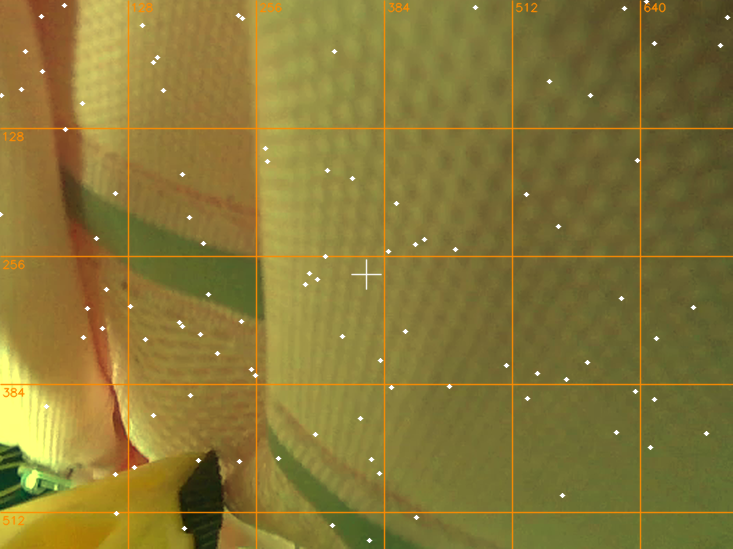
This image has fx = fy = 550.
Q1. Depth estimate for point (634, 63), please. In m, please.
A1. approximately 0.047 meters

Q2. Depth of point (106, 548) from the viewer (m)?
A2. approximately 0.061 meters

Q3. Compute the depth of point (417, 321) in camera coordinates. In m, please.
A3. approximately 0.061 meters

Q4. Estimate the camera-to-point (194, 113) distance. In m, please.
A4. approximately 0.073 meters

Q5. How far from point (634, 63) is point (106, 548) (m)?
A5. approximately 0.073 meters

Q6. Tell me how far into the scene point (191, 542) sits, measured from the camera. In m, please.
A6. approximately 0.079 meters

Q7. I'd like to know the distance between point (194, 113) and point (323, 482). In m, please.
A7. approximately 0.053 meters

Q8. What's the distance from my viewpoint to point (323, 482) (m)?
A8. approximately 0.076 meters

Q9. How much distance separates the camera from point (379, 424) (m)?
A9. approximately 0.069 meters

